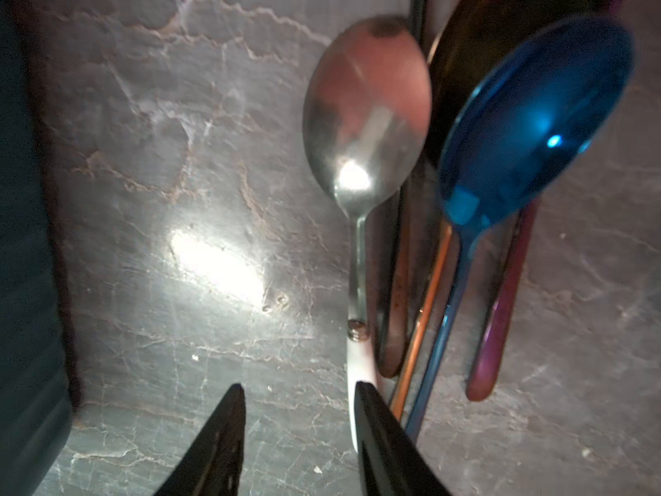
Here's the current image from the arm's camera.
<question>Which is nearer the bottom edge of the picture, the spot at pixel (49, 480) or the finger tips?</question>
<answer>the spot at pixel (49, 480)</answer>
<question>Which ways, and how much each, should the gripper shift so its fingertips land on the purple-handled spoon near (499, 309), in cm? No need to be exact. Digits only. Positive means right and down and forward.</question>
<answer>8, -2, 3</answer>
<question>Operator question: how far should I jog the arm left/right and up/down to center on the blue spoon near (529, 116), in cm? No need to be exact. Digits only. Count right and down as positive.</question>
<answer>5, -8</answer>
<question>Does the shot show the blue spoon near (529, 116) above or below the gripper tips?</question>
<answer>above</answer>
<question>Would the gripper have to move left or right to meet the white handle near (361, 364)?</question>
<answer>right</answer>
